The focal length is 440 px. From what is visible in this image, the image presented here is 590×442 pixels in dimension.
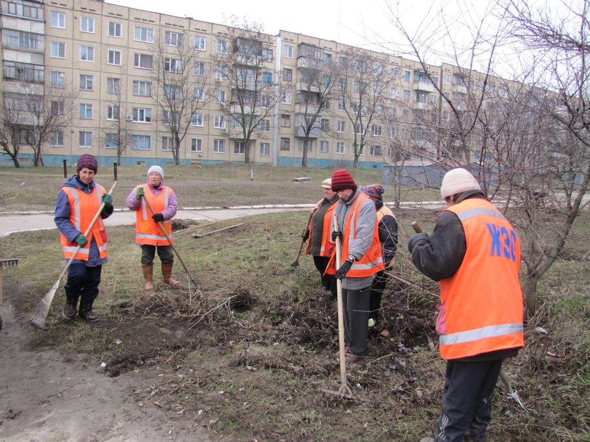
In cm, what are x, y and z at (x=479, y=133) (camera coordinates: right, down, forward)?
(167, -79, 399)

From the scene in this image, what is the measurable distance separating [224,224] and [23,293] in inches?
209

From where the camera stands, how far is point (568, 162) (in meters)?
4.04

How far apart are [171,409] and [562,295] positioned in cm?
409

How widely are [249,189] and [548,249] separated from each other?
18.5m

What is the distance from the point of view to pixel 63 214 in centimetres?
458

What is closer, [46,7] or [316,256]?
[316,256]

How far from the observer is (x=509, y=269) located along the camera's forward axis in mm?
2443

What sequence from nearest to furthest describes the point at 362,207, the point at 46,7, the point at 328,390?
the point at 328,390 → the point at 362,207 → the point at 46,7

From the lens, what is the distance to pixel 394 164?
530 cm

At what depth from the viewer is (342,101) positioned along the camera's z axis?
1847 inches

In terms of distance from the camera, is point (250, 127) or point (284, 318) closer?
point (284, 318)

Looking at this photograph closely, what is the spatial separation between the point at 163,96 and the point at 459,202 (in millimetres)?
43057

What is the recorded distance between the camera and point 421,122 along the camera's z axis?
4.41 metres

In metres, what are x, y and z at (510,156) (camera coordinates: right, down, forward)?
(1.84, -0.55, 3.76)

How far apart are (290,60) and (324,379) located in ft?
156

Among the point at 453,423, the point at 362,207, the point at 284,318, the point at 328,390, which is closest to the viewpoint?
the point at 453,423

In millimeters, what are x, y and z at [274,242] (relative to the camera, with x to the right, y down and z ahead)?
(-395, 414, 8445)

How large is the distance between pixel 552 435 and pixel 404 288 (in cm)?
205

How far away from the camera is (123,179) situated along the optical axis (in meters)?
24.3

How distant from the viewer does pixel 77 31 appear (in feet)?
127

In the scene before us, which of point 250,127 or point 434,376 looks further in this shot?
point 250,127

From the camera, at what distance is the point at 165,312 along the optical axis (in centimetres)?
513
